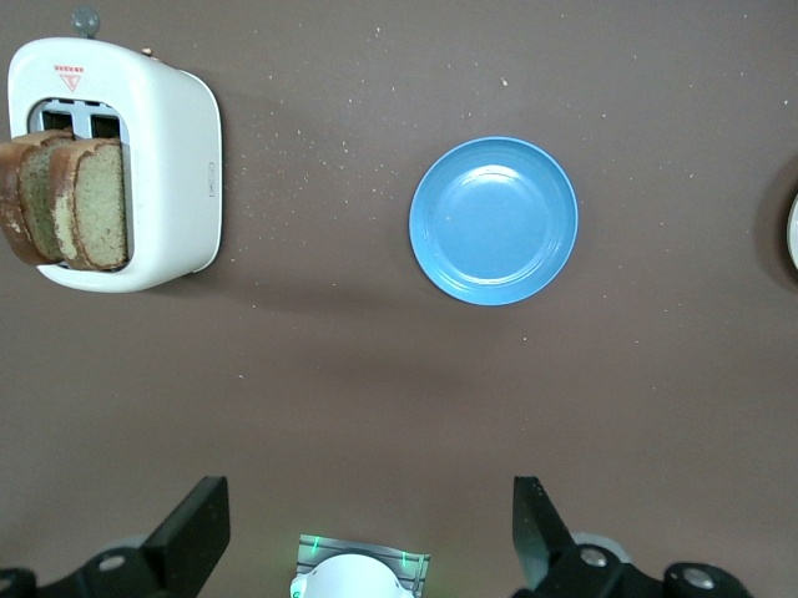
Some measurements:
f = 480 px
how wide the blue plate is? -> Around 195mm across.
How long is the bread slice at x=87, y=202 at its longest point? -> Around 104mm long.
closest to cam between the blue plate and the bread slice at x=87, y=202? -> That's the bread slice.
